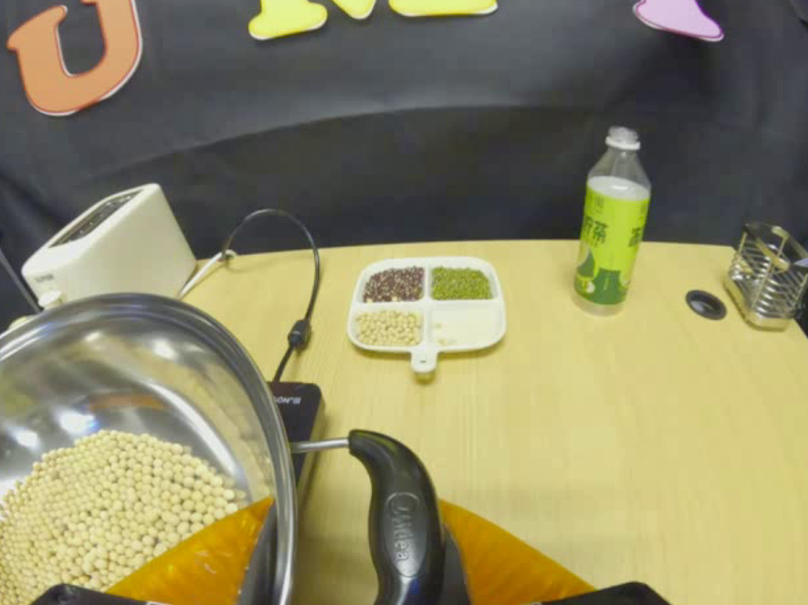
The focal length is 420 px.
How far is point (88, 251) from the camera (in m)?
0.387
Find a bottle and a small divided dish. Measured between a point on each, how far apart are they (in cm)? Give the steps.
Bottle: at (619, 185), depth ≈ 29.9 cm
Small divided dish: at (461, 320), depth ≈ 41.2 cm
Gap in the image plane ≈ 19.0 cm
Depth gap = 41.2 − 29.9 = 11.3 cm
Straight-line distance = √(gap in the image plane² + depth gap²) = √(19.0² + 11.3²) = 22.1 cm
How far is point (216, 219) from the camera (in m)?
0.713
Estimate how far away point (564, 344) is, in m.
0.375
